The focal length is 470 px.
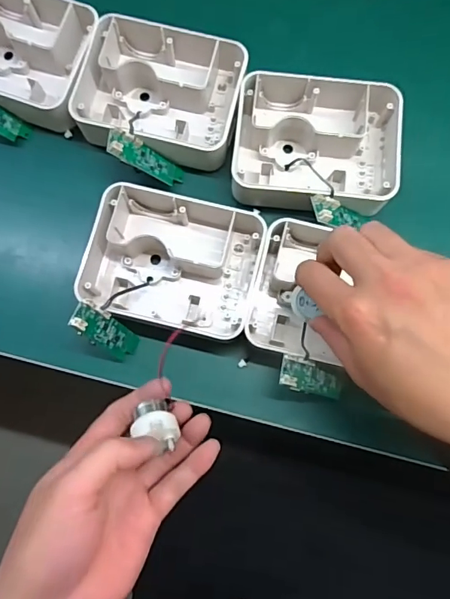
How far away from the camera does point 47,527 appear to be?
0.822 feet

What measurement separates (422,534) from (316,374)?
0.221 metres

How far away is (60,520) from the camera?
253 mm

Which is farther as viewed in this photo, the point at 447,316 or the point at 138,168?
the point at 138,168

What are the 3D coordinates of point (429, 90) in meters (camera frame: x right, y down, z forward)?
(0.178, -0.182, 0.411)

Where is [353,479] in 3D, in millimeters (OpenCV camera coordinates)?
(130, 181, 474)

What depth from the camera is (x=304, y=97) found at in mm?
391

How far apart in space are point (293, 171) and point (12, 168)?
0.809ft

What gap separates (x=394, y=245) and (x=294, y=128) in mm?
177

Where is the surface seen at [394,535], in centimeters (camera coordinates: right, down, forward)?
(16.0, 22.4, 44.7)

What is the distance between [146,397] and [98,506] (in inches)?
3.13

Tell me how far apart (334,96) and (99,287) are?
0.254 metres

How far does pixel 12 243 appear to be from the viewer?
40.4 centimetres

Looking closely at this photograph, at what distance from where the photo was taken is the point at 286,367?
333mm

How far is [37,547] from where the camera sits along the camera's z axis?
0.248m

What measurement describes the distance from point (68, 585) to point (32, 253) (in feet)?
0.832

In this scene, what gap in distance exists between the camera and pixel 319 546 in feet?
1.502

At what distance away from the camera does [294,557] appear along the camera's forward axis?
45.6 cm

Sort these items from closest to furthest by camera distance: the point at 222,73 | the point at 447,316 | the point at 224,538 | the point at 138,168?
the point at 447,316 < the point at 138,168 < the point at 222,73 < the point at 224,538

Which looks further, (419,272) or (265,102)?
(265,102)

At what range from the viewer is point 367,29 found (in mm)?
431

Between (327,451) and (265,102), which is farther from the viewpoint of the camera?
(327,451)

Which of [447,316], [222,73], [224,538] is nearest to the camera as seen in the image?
[447,316]
